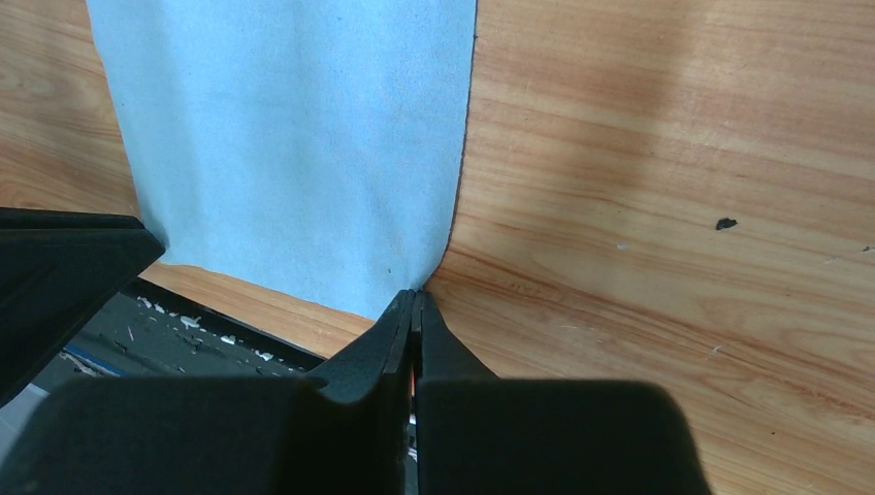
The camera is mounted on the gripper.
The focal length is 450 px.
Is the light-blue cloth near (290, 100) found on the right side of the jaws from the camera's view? No
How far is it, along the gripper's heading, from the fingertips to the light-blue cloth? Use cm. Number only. 4.3
